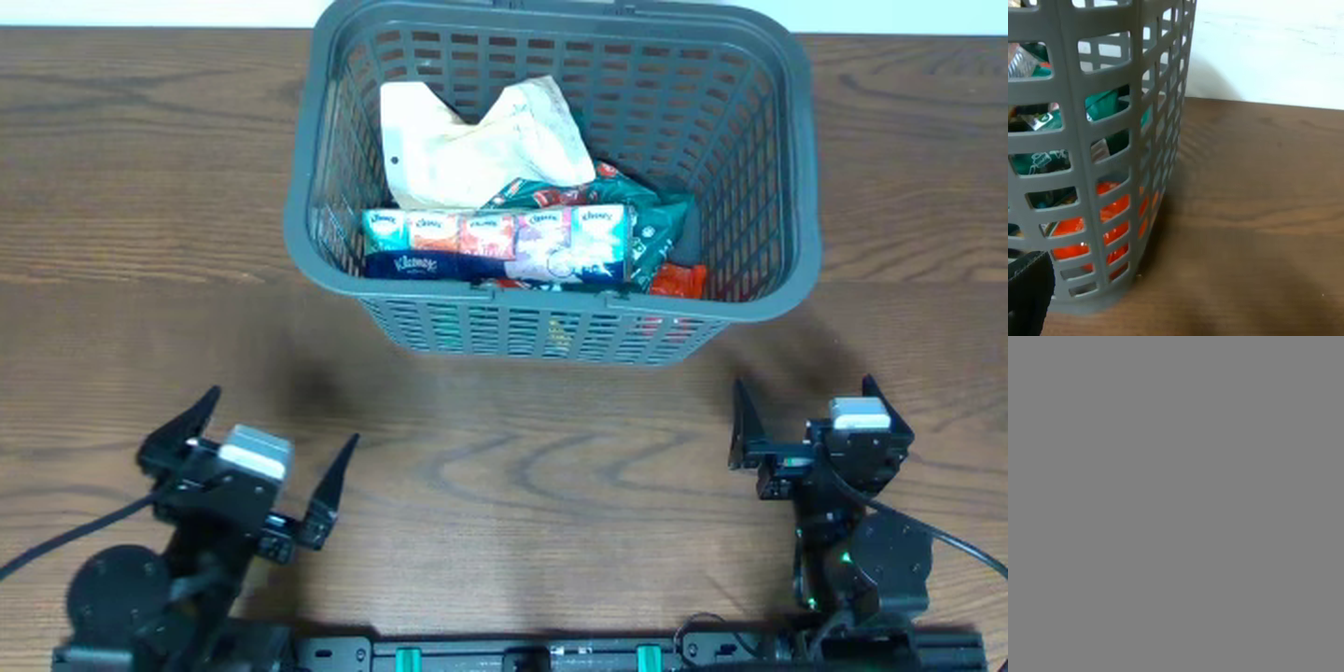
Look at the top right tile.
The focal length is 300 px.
For this image, is the camera closer to point (1112, 39) or not, when compared with point (1056, 232)? No.
Point (1168, 322) and point (1225, 35): how much farther off is the second one? Answer in a sentence. My estimate is 11.6 inches.
i need the depth for point (1252, 32)
Tell me briefly. 20.9 inches.
What is the depth value of point (1206, 108)? Answer in a sentence. It's 22.7 inches away.
Check whether the distance from the camera to point (1296, 148) exceeds 40 inches. No.
Can you estimate how far point (1168, 322) is from point (1296, 148)? Answer in a sentence. I'd say 13.0 inches.
How far would I have to move to get from point (1225, 35) to point (1206, 108) in a straight line? Tell me briefly. Around 5.3 inches.
Estimate, in the real 3D scene, the distance from point (1056, 232) to point (1252, 32). Tell me briefly. Straight line: 19.4 inches.
